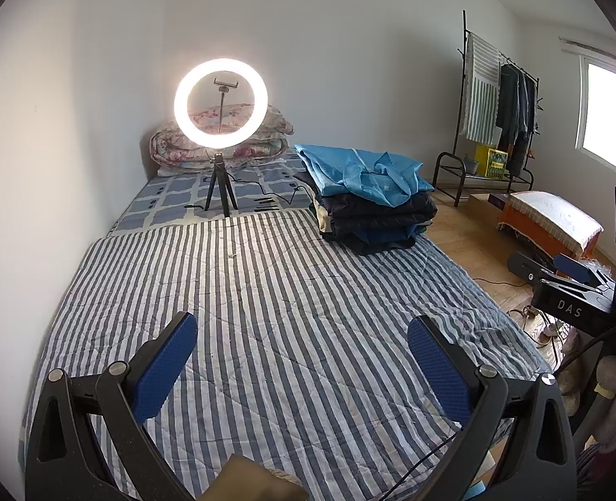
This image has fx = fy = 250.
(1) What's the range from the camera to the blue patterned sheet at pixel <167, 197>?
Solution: 87.6 cm
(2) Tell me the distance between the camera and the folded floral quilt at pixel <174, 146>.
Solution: 102.8 cm
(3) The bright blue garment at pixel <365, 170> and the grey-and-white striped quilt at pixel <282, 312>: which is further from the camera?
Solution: the bright blue garment
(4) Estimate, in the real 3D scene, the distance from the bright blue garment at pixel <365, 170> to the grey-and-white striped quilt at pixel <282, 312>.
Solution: 39.4 cm
